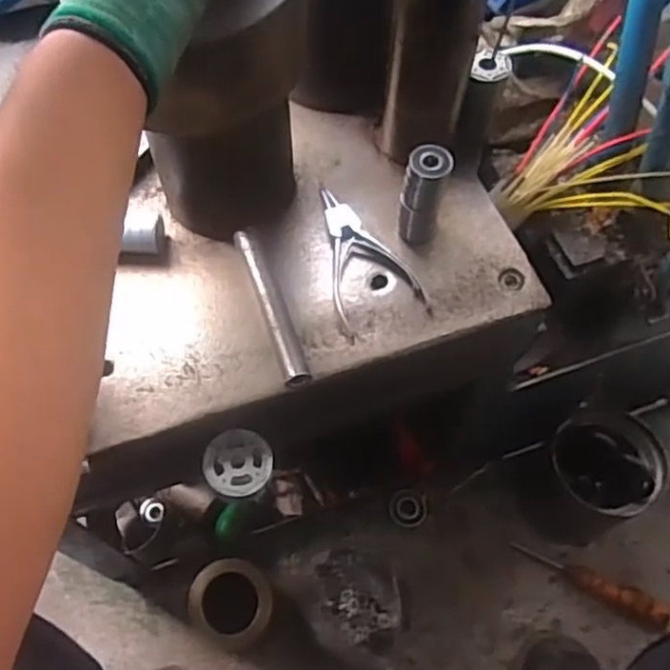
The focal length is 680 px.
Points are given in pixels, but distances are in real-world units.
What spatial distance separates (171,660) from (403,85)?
699 millimetres

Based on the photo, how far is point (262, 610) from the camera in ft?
2.348

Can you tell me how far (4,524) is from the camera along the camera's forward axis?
0.216 m

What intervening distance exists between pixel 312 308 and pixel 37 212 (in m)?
0.301

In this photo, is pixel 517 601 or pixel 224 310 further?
pixel 517 601

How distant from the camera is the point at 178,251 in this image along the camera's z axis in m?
0.557

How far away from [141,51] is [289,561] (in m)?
0.704

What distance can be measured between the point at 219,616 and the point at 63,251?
1.839 feet

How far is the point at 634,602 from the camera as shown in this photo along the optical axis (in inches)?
32.86

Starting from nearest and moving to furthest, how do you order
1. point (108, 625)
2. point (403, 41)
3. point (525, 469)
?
point (403, 41) → point (108, 625) → point (525, 469)

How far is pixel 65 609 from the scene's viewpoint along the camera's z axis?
2.733 ft

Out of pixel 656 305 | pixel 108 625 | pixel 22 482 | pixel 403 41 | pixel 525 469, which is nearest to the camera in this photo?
pixel 22 482

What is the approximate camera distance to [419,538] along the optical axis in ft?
2.876

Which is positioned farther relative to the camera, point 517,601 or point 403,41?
point 517,601

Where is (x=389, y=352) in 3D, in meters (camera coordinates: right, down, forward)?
(0.039, 0.013, 0.521)

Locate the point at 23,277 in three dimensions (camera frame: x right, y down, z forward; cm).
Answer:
(-11.4, -2.1, 23.7)

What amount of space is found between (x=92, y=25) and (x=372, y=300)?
309 millimetres

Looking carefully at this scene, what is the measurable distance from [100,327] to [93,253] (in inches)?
1.25

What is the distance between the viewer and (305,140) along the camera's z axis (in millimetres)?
610

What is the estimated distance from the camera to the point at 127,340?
520mm

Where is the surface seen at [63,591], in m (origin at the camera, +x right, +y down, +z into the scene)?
(-0.345, 0.323, 0.839)

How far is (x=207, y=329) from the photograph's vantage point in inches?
20.71
